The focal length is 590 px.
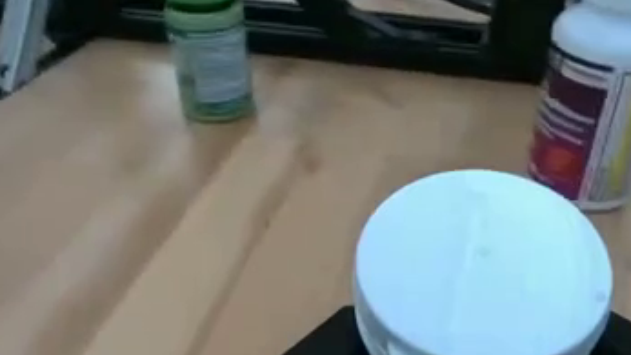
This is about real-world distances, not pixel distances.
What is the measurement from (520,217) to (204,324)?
202 mm

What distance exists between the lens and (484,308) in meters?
0.079

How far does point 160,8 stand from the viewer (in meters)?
0.568

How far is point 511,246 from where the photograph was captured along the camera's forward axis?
0.087m

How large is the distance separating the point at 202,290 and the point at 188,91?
17.0cm

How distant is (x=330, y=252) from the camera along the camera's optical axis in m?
0.302

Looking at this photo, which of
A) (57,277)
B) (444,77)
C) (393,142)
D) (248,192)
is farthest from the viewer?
(444,77)

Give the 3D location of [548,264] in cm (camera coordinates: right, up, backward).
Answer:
(3.5, -1.3, -8.4)

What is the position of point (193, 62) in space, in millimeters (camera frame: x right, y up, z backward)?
(-75, 72, -397)

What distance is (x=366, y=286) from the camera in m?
0.085

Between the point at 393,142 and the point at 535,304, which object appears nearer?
the point at 535,304

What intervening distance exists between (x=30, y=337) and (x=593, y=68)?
0.933 ft

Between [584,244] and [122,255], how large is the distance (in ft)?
0.862

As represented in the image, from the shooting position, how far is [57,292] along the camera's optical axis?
0.289 metres

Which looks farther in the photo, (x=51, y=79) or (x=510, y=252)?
(x=51, y=79)

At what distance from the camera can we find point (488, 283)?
82mm

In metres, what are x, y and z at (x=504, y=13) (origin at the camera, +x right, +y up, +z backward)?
(0.143, 0.123, -0.437)

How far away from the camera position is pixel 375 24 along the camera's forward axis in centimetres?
47.8

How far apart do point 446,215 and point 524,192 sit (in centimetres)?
1.4

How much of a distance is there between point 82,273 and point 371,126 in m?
0.202

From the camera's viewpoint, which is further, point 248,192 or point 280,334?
point 248,192

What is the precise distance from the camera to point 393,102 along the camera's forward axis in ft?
1.433

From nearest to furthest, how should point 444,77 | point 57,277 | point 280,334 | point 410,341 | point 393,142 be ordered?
point 410,341, point 280,334, point 57,277, point 393,142, point 444,77
